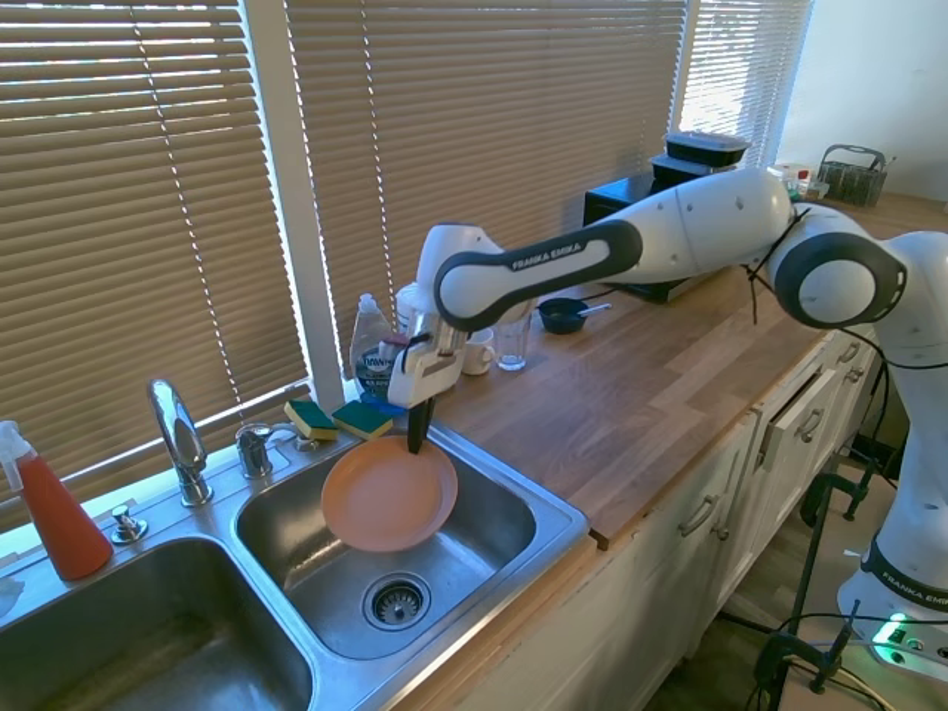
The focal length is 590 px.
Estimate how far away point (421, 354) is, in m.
0.82
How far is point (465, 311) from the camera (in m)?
0.73
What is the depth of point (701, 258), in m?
0.69
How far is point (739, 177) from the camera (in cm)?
67.9
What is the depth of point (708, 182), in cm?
69.2
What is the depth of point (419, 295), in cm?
85.7
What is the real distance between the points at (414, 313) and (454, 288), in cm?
14.7
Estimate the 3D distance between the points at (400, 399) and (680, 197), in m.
0.44
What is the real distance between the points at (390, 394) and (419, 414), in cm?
9.5
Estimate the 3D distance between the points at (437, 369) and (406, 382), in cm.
8.7
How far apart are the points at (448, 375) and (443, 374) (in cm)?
2.2
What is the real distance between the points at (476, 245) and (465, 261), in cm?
10.3
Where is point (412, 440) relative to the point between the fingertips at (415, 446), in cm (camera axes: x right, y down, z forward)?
-0.4, -1.1, -1.0
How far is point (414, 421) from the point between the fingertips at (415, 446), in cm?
4.8
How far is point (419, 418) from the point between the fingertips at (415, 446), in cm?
5.6
